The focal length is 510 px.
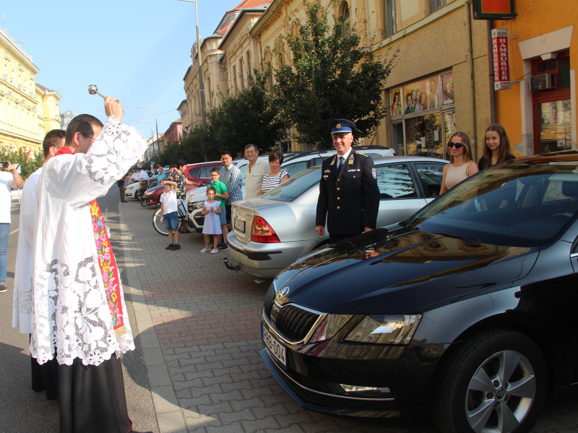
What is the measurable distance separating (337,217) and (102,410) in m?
3.03

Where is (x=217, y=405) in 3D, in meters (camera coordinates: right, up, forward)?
(-0.50, -1.32, 3.52)

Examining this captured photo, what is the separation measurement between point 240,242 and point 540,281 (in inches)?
158

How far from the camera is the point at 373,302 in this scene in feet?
9.11

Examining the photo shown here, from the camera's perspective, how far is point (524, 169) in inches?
154

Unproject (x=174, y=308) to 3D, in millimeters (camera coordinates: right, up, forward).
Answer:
(-1360, -1094, 6016)

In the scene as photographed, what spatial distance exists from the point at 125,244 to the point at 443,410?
10208 mm

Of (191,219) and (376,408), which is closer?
(376,408)

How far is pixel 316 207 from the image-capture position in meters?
6.00

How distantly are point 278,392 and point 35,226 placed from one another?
202cm

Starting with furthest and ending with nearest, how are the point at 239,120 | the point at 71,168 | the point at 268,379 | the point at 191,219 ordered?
the point at 239,120 → the point at 191,219 → the point at 268,379 → the point at 71,168

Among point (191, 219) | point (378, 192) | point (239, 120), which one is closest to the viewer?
point (378, 192)

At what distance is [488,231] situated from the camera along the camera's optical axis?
3426 millimetres

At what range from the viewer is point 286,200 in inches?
245

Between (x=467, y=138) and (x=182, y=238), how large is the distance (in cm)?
814

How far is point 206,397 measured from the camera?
144 inches

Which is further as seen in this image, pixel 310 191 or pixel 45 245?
pixel 310 191

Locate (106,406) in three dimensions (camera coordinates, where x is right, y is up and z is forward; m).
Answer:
(-1.03, -1.07, 2.85)

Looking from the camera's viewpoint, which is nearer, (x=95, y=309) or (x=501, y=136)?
(x=95, y=309)

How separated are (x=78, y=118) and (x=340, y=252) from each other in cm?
201

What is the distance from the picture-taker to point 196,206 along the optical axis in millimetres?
11500

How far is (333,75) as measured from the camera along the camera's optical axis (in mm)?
13438

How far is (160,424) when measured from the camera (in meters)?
3.30
